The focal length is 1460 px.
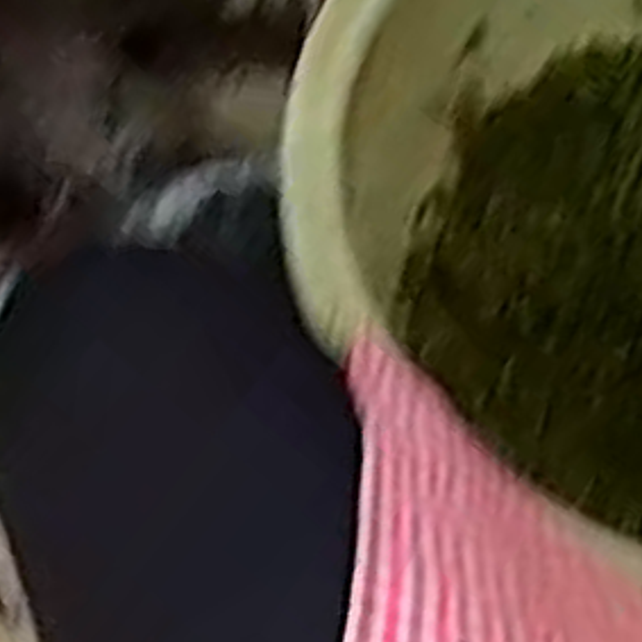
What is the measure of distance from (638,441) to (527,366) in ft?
0.20

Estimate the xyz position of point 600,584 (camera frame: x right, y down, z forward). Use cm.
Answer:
(9.0, 8.5, 48.4)

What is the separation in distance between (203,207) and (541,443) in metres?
0.27

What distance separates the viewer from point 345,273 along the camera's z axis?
58.4 cm

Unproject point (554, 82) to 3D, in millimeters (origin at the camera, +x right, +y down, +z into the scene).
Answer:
(116, -118, 717)

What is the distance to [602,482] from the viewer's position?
67.8 centimetres

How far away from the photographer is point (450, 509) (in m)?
0.46

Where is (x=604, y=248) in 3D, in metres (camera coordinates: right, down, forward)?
(0.132, -0.034, 0.680)

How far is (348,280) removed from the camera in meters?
0.58

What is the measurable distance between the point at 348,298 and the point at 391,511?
0.15 meters

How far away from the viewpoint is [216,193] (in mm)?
863

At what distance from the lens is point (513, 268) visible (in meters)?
0.68

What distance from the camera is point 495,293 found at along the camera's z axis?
2.238 ft

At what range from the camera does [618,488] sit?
0.68m

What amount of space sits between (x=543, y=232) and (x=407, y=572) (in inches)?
11.25

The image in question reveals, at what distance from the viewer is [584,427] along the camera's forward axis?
677mm

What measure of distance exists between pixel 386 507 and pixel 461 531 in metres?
0.03

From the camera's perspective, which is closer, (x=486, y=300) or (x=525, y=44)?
(x=486, y=300)

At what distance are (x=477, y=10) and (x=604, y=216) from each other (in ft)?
0.49
